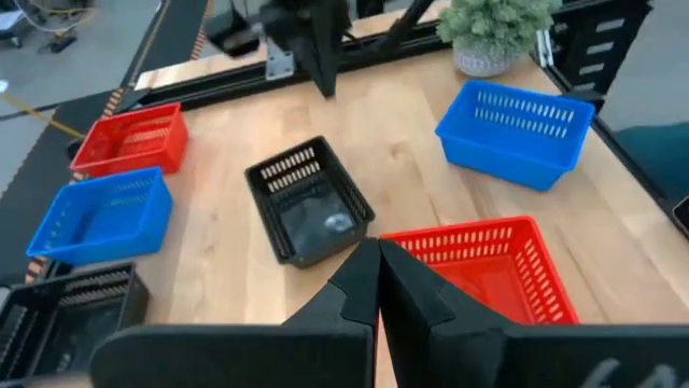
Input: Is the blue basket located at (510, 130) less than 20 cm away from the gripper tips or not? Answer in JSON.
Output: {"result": false}
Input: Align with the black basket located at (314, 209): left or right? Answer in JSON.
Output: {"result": "left"}
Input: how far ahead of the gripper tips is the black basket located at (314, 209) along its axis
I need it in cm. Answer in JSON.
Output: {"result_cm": 32.7}
